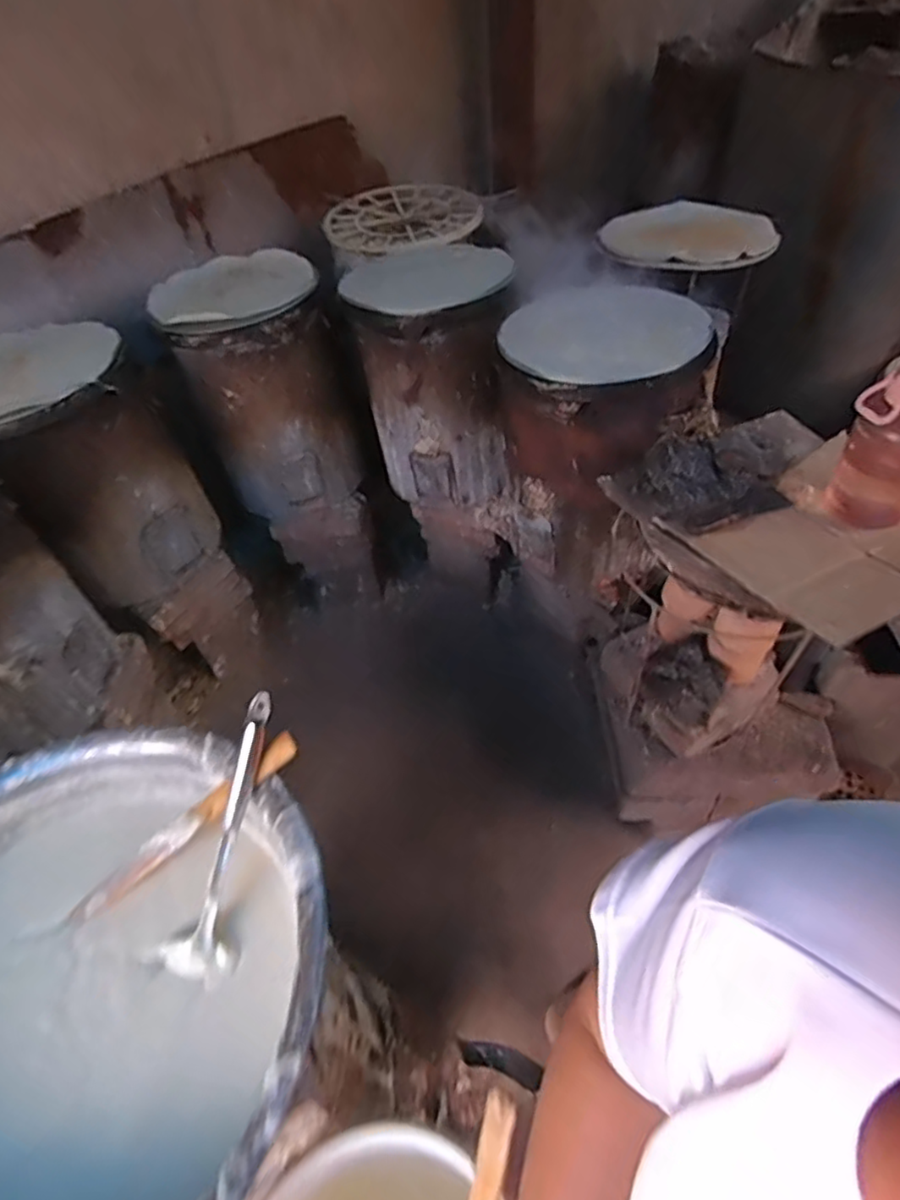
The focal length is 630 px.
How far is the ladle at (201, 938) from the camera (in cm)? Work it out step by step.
Edges: (270, 696), (158, 965)
True size ≈ 31.6 cm
Apparent size = √((270 − 158)² + (965 − 696)²) = 291 px
Distance = focal length × true size / apparent size = 630 × 31.6 / 291 = 68.4 cm
